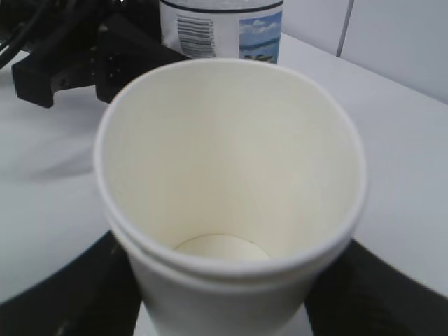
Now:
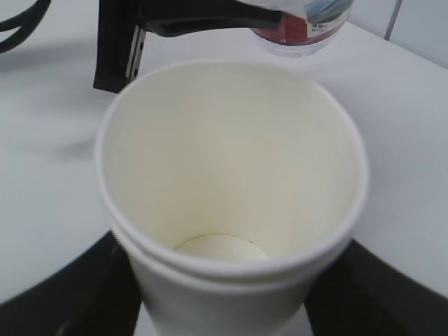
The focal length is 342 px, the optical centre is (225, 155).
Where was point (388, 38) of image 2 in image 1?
[339, 55]
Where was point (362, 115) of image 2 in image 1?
hidden
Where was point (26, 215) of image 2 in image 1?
[14, 197]
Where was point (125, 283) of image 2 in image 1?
on the gripper
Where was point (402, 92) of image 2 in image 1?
[346, 96]
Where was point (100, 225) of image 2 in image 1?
[82, 202]
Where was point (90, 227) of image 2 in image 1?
[73, 204]
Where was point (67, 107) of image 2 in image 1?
[50, 113]
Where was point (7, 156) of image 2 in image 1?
out of view
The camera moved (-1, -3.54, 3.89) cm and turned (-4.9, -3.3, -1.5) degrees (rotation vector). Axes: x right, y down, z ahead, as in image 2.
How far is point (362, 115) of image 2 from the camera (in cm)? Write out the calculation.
In image 1: hidden, so can't triangulate
Depth by eye ≈ 31.3 cm
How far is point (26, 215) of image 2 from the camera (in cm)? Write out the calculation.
In image 1: (14, 197)
Lens distortion: small
Without the rotation = (14, 197) rotated by (4.9, 3.3, 1.5) degrees = (41, 162)
Shift in y = 162 - 215 = -53 px
Pixels from centre = 162 - 155 = 7 px
Depth = (focal length * move down - pixels from centre * move ahead) / shift = (342 * (-3.54) - 7 * 3.89) / (-53) = (-1210.68 - 27.23) / (-53) = -1237.91 / (-53) = 23.4 cm
